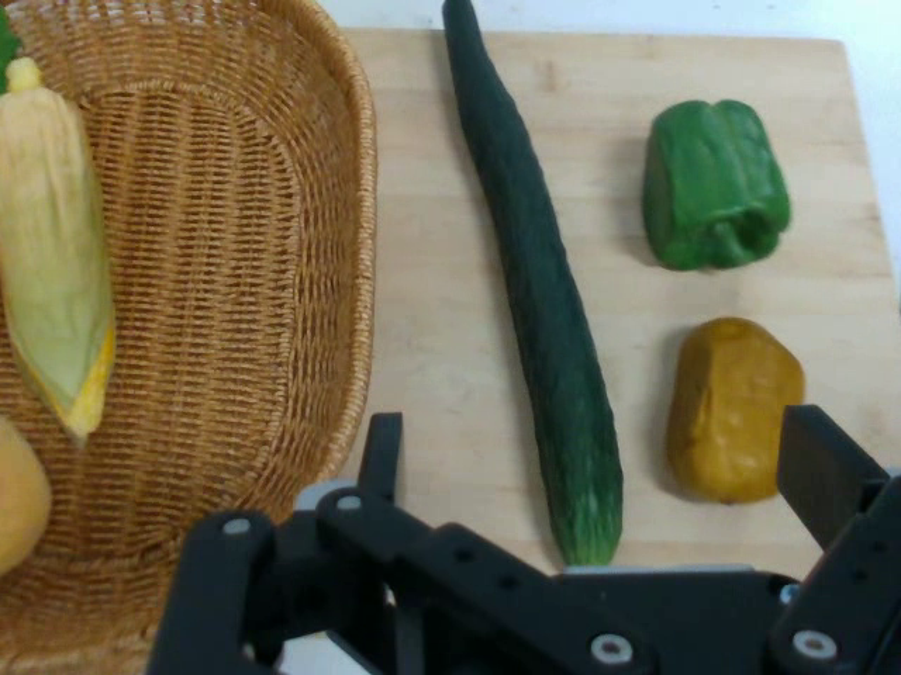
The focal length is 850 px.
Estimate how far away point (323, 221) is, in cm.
46.7
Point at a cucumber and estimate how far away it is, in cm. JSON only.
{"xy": [558, 357], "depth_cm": 41.6}
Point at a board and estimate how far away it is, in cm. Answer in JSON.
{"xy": [589, 92], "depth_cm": 52.1}
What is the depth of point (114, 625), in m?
0.360
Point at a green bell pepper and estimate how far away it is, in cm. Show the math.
Pixel: (714, 200)
Opposite edges: (712, 105), (719, 268)
Apparent span = sqrt((719 - 712)^2 + (268 - 105)^2) = 163 px
Physical span ≈ 8.6 cm
Distance = focal length * physical span / apparent span = 850 * 8.6 / 163 = 44.8 cm
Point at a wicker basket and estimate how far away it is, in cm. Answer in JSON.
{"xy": [227, 108], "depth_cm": 49.7}
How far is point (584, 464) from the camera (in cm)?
39.6
